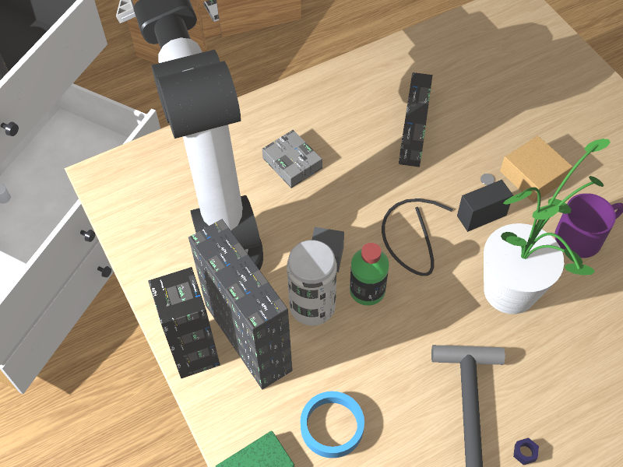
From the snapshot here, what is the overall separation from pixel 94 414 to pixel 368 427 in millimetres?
980

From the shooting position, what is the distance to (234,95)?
109.3 cm

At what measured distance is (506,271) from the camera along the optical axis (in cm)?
127.6

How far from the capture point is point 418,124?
151.1 centimetres

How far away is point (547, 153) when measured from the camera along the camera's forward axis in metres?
1.478

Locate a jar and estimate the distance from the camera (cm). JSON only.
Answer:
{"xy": [311, 282], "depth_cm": 122.9}

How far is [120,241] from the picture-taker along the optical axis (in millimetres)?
1440

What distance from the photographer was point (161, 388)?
204.9 cm

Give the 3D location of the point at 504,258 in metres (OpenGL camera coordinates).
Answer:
(0.296, -0.039, -1.287)

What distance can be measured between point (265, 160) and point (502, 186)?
0.426m

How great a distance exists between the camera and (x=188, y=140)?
3.776 ft

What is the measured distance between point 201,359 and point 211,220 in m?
0.211

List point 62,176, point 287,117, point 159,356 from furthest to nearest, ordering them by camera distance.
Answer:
1. point 62,176
2. point 287,117
3. point 159,356

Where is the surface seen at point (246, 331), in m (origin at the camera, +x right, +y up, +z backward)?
(-0.090, -0.137, -1.162)

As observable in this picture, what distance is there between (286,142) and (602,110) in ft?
1.984

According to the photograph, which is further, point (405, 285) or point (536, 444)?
point (405, 285)

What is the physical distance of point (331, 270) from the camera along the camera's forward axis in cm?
123.3

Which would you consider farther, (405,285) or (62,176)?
(62,176)
